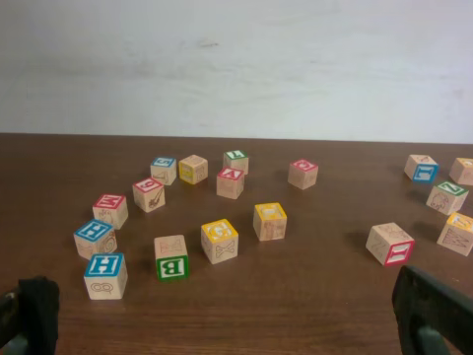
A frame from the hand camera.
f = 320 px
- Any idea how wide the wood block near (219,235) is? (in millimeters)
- ~41 mm.
